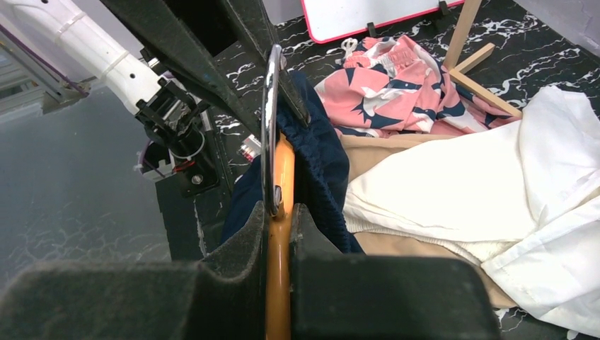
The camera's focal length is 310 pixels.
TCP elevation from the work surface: 32.1 cm
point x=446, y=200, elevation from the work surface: 6.4 cm
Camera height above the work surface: 45.8 cm
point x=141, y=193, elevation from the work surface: 0.0 cm
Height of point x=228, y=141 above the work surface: 0.0 cm
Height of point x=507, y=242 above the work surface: 5.6 cm
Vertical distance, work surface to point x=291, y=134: 32.8 cm
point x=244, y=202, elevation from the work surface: 3.1 cm
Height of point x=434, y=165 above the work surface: 6.6 cm
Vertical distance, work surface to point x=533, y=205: 7.5 cm
